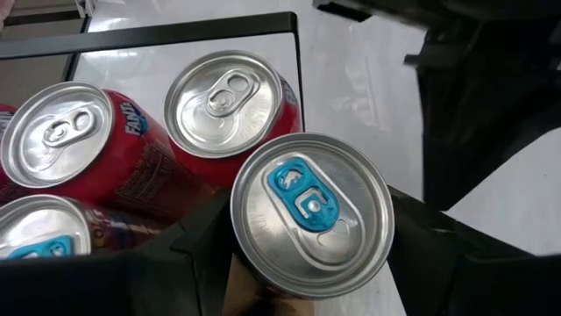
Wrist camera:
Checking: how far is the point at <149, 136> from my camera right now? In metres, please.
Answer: 0.148 m or so.
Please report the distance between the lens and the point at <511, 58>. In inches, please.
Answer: It's about 4.3 in away.
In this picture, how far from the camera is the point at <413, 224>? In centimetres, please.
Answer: Maybe 8.3 cm.
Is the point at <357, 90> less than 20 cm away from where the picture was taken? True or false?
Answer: False.
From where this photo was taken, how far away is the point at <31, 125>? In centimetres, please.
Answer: Maybe 13.4 cm.
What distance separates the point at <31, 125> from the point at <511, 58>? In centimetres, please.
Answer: It's about 20.9 cm.
